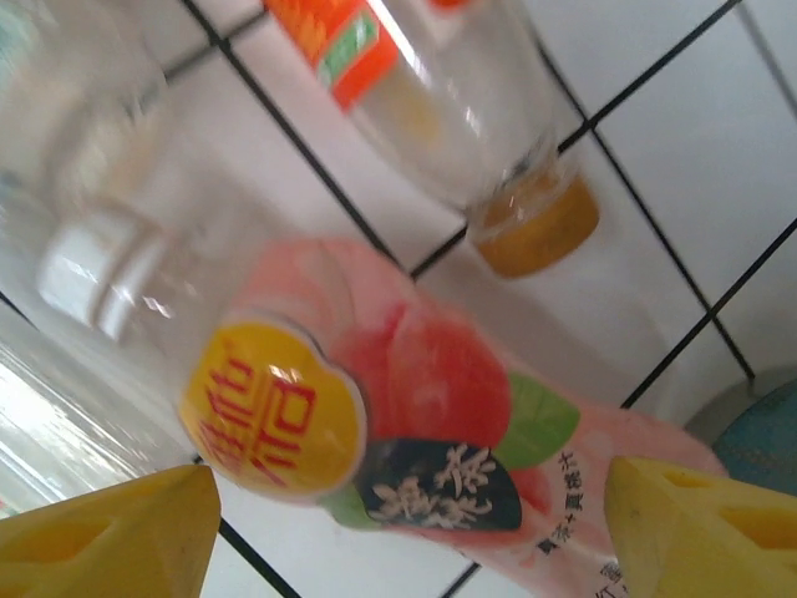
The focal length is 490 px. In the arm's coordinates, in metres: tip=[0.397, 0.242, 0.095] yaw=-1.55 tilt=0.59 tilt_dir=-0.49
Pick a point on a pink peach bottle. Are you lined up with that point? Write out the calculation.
Pink peach bottle: pixel (424, 399)
Spot straight below the gripper: (387, 464)
Error right in the picture ≈ 0.008 m
Error up in the picture ≈ 0.014 m
Picture right, in the arm's axes = (cos(yaw), sin(yaw)) = (cos(-1.55), sin(-1.55)) = (0.021, -1.000)
Picture up, in the arm's axes = (-sin(yaw), cos(yaw)) = (1.000, 0.021)
Move = error right · picture right + error up · picture up = 0.008 · (0.021, -1.000) + 0.014 · (1.000, 0.021) = (0.014, -0.008) m
Goal = tip + move = (0.397, 0.242) + (0.014, -0.008) = (0.411, 0.234) m
Distance to move = √(0.014² + (-0.008)²) = 0.016 m
Lined up (within 0.02 m)? 0.016 < 0.02, so yes
